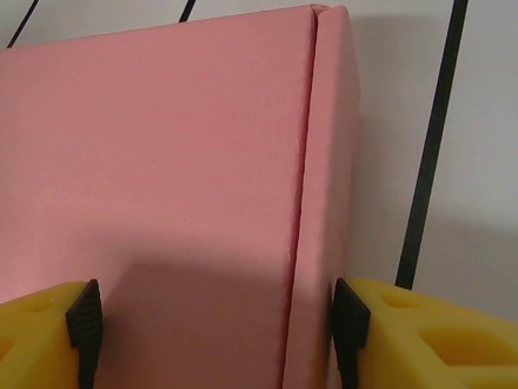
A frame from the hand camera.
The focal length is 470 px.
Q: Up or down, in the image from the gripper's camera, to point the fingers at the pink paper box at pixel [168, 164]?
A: Go up.
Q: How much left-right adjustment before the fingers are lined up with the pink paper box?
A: Roughly 1.1 centimeters to the left for the pink paper box.
